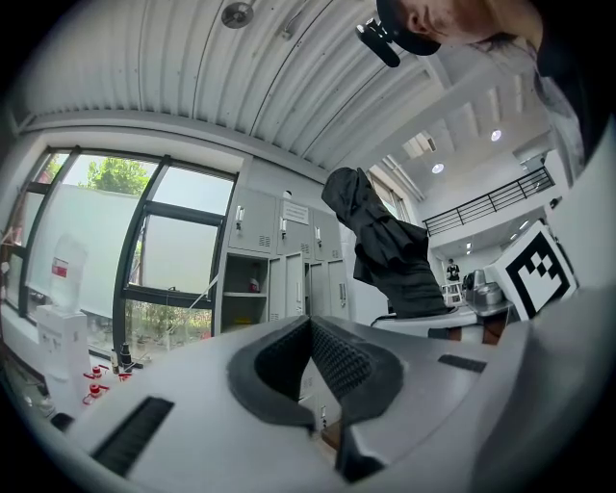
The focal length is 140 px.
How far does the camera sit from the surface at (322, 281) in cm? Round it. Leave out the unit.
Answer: 92
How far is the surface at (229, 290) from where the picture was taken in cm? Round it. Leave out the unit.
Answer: 100
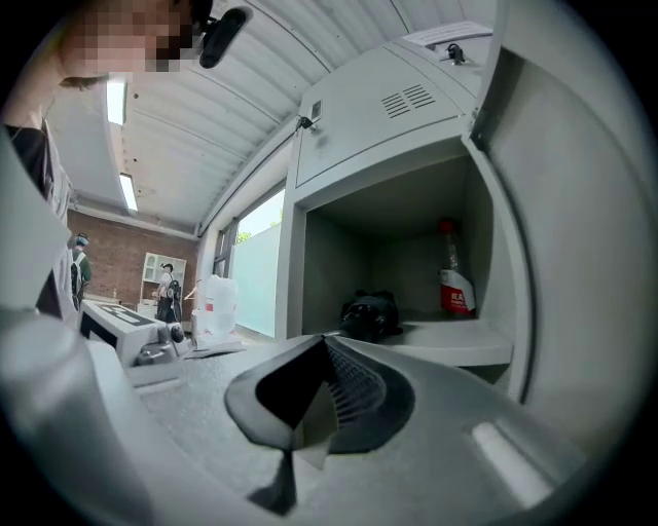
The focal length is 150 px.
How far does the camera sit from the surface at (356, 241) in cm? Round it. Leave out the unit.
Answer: 47
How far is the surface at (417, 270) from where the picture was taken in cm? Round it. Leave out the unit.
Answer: 45
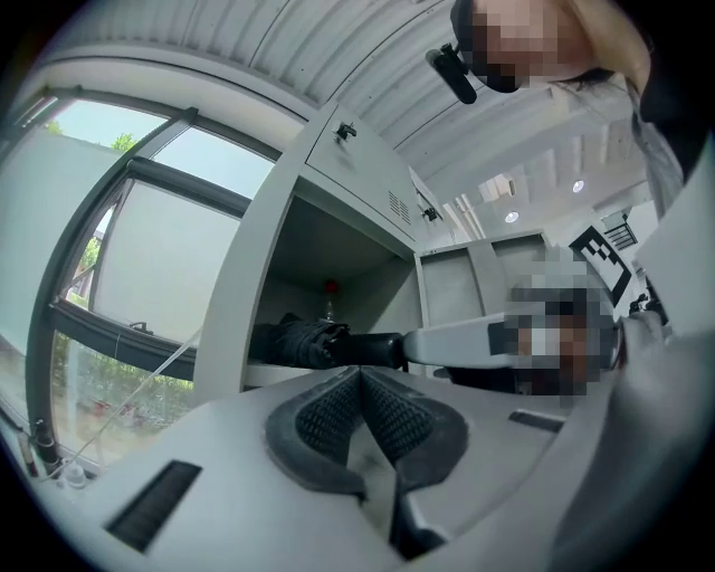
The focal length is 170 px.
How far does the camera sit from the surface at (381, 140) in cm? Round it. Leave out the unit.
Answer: 45
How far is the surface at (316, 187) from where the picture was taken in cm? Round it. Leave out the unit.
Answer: 19
